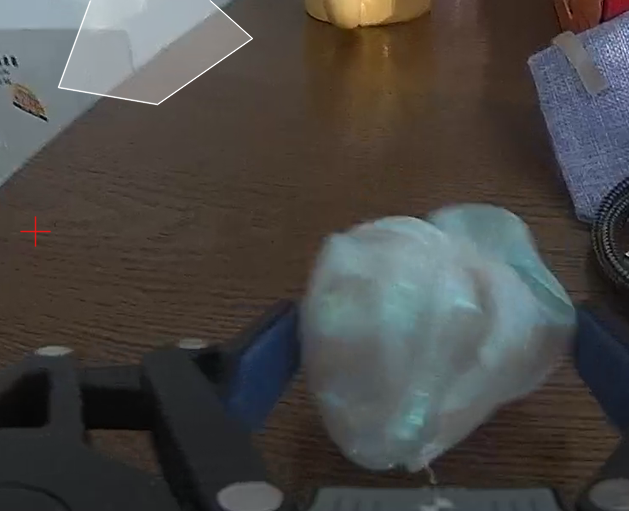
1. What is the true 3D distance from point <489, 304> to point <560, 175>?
Roughly 15.0 cm.
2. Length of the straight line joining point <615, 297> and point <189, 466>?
Close to 16.9 cm.
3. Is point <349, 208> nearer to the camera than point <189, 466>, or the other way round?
It looks like point <189, 466> is nearer.
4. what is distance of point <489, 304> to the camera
Roughly 13.2 cm from the viewpoint.
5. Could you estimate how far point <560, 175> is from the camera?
Close to 25.8 cm.
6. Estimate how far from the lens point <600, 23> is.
25.7 cm from the camera.
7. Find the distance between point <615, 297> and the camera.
It's roughly 19.7 cm from the lens.
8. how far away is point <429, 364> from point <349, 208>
I get 13.1 cm.
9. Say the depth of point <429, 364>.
Roughly 12.9 cm from the viewpoint.
